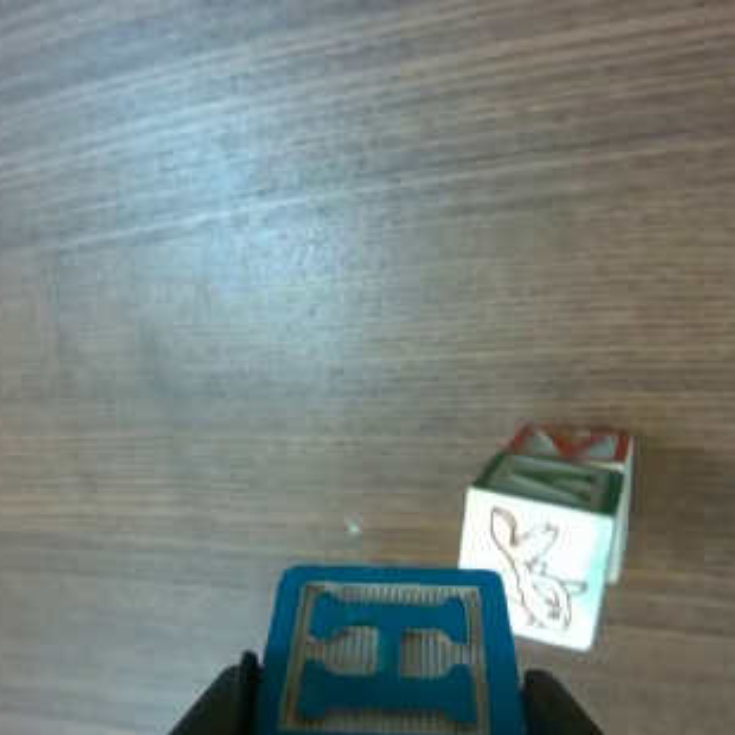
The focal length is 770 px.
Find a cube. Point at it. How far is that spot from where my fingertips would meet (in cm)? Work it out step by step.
Where the fingertips would meet: pixel (391, 707), depth: about 9.5 cm
Cube: pixel (387, 726), depth: about 8.3 cm
Ahead = object depth - fingertip depth = 8.3 - 9.5 = -1.2 cm
Right of the fingertips: about 0.0 cm
Down from the fingertips: about -0.2 cm
Straight-line distance = sqrt(ahead^2 + right^2 + down^2) = sqrt((-1.2)^2 + 0.0^2 + (-0.2)^2) = 1.2 cm
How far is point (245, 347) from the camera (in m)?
0.240
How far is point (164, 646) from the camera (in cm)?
28.4
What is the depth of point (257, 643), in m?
0.268
